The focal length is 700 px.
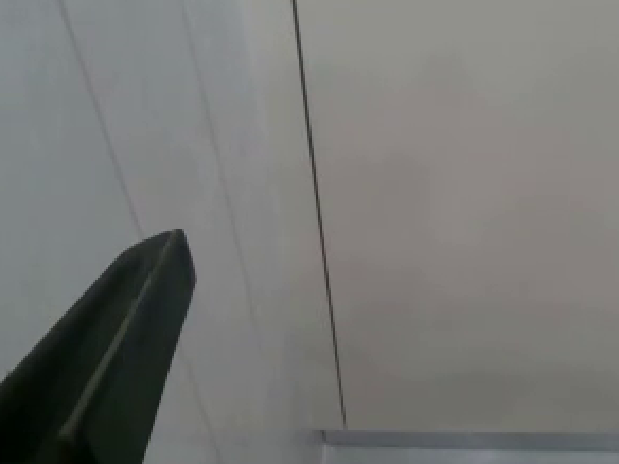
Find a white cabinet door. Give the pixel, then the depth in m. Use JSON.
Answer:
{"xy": [571, 166], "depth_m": 0.465}

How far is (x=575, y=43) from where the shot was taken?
0.407m

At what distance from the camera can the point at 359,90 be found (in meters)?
0.442

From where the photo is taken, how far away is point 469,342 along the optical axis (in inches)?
23.42

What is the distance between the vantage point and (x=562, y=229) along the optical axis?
19.77 inches

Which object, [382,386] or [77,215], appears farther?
[382,386]

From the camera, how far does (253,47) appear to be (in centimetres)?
43.6

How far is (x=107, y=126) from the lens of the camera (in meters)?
0.234

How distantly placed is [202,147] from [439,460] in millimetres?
576

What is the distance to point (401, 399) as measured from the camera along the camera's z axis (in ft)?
2.156

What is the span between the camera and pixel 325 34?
42.0cm

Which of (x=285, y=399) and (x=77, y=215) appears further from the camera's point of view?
(x=285, y=399)

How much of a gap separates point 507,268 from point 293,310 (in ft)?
0.590

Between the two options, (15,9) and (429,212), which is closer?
(15,9)

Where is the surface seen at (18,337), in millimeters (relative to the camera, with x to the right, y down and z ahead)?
(-74, 28, 186)

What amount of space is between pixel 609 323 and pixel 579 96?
22.9cm

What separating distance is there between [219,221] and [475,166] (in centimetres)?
19.9

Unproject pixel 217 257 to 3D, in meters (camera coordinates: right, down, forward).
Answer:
(-0.045, 0.013, 0.360)
